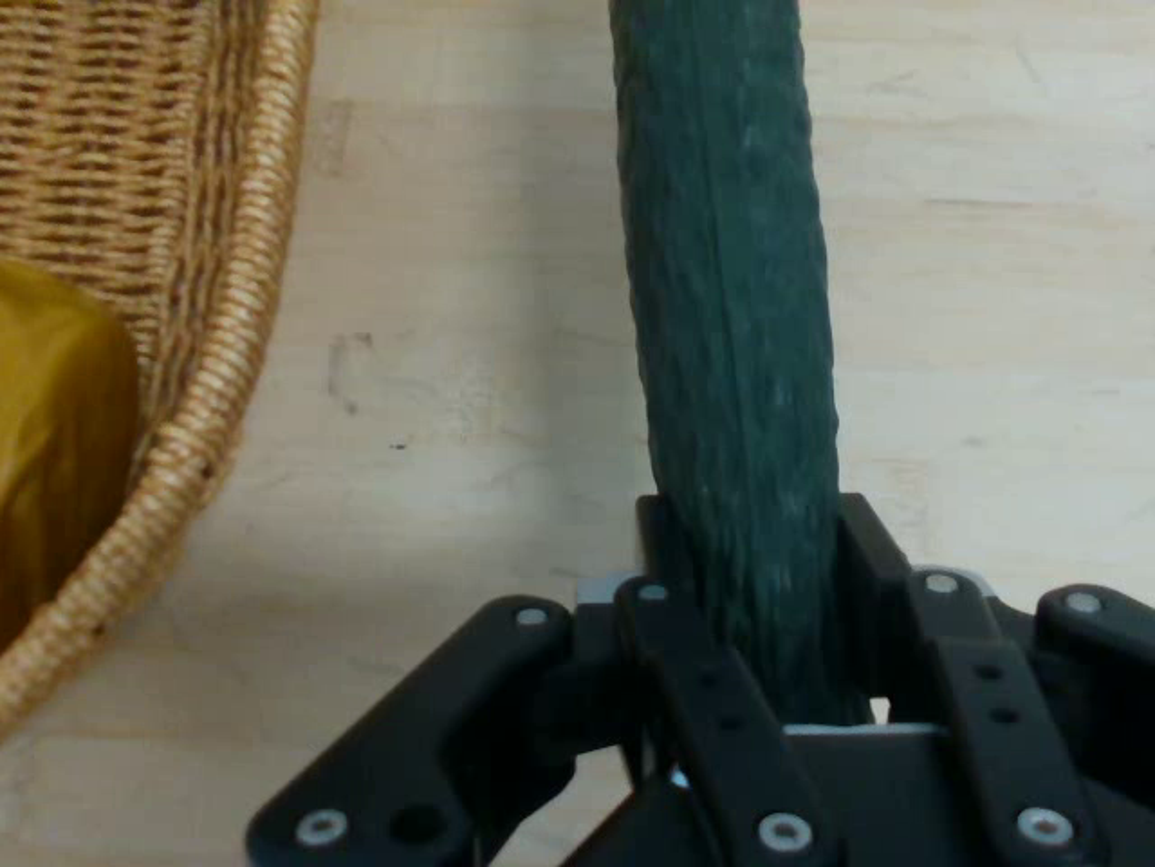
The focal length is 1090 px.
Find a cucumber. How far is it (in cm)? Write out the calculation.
Pixel: (733, 344)
Opposite edges: (640, 371), (832, 352)
Apparent span = sqrt((832 - 640)^2 + (371 - 352)^2) = 193 px
True span ≈ 3.2 cm
Depth = focal length * true span / apparent span = 1090 * 3.2 / 193 = 18.1 cm
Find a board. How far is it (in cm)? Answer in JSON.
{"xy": [452, 362], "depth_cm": 27.6}
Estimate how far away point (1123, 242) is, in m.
0.288
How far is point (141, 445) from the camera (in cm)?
25.9
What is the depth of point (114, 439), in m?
0.243
